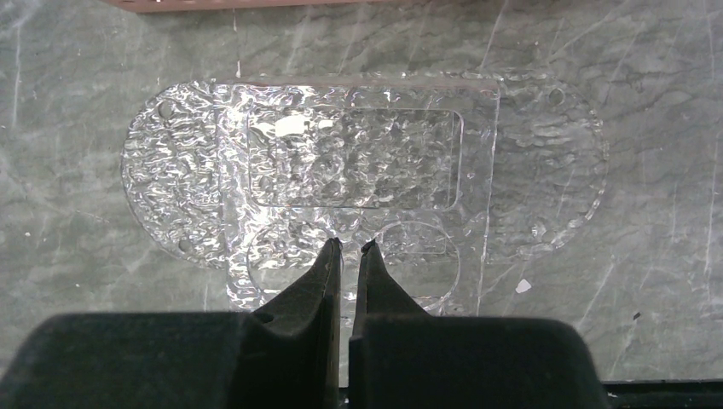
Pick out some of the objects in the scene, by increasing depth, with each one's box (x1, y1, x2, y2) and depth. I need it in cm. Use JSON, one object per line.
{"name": "clear oval plastic sheet", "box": [215, 77, 500, 326], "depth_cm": 22.0}
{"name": "clear plastic plate", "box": [121, 70, 607, 270], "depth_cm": 22.3}

